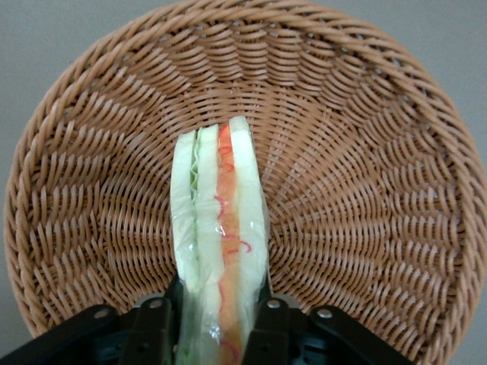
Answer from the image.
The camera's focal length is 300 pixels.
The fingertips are 7 centimeters off the table.
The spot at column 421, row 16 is 0 centimeters above the table.
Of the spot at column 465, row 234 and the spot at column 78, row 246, the spot at column 465, row 234 is higher.
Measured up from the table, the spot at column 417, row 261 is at 3 centimeters.
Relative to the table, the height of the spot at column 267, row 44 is 4 centimeters.
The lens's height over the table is 23 centimeters.
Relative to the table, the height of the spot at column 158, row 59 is 4 centimeters.
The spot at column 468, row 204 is 6 centimeters above the table.
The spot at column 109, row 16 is 0 centimeters above the table.
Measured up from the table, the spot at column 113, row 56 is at 5 centimeters.
